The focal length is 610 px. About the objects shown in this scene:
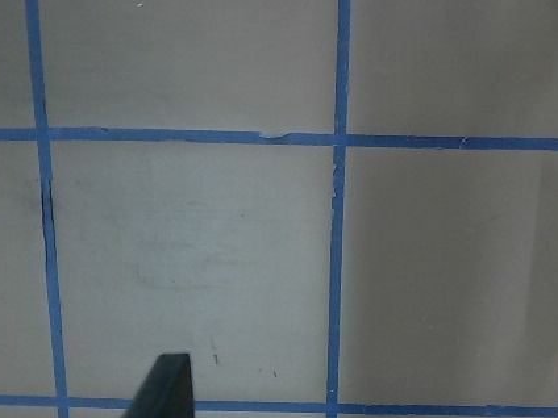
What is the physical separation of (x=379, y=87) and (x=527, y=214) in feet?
0.519

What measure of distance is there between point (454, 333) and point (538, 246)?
0.100 m

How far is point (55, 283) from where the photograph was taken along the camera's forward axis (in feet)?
1.729

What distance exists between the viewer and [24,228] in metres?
0.523

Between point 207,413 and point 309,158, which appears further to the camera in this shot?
point 207,413

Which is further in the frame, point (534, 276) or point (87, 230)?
point (87, 230)

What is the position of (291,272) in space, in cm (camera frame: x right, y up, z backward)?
(1.1, -5.3, -50.7)

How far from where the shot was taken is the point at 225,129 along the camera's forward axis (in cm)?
49.6

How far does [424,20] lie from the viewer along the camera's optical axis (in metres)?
0.471

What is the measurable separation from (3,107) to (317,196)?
0.861ft

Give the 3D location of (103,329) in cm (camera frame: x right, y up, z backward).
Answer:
(-14.9, -10.3, -53.0)

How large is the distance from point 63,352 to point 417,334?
11.94 inches

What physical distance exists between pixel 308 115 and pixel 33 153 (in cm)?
22.6

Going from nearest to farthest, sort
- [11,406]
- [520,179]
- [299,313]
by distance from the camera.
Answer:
[520,179]
[299,313]
[11,406]

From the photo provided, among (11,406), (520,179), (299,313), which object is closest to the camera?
(520,179)

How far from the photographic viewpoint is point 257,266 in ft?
1.671

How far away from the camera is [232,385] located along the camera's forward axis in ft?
1.725

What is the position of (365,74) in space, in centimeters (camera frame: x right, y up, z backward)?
(6.8, 10.6, -48.0)

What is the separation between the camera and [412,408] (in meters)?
0.510

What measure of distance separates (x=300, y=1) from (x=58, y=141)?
224 millimetres

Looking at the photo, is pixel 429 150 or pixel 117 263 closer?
pixel 429 150

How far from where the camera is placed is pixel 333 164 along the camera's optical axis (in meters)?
0.492

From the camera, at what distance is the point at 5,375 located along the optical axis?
543 millimetres
